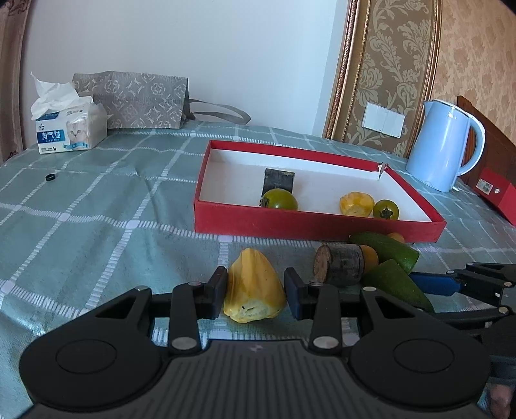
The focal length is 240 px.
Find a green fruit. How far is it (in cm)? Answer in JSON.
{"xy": [274, 198], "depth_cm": 22.8}
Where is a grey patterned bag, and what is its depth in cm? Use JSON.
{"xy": [138, 99], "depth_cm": 43.4}
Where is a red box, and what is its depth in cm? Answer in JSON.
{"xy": [228, 192], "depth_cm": 28.5}
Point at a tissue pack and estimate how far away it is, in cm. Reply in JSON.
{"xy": [76, 128], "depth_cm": 31.8}
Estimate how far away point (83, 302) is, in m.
0.128
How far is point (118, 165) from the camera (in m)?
0.311
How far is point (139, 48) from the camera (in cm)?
59.6
